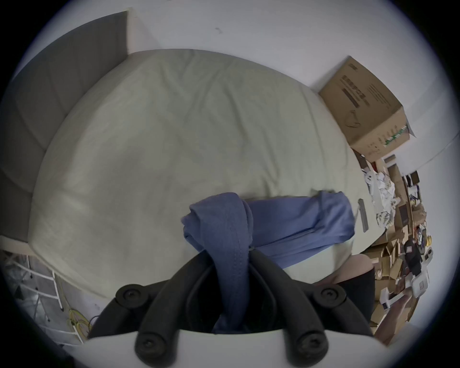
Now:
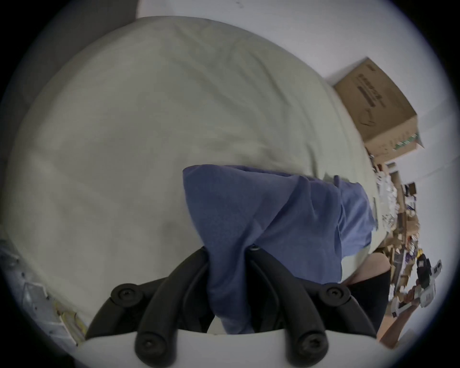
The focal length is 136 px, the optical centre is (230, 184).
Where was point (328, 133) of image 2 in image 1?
[293, 152]
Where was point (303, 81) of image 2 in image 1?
[274, 102]
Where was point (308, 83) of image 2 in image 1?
[280, 102]
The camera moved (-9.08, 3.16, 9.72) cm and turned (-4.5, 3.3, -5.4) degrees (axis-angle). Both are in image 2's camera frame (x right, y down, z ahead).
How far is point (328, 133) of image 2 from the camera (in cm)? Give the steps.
In image 1: (293, 152)
Lens distortion: too large to triangulate
Depth by eye ≈ 30.9 cm
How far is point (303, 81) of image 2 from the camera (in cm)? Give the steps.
In image 1: (274, 102)
Lens distortion: too large to triangulate
Depth by eye ≈ 38.1 cm
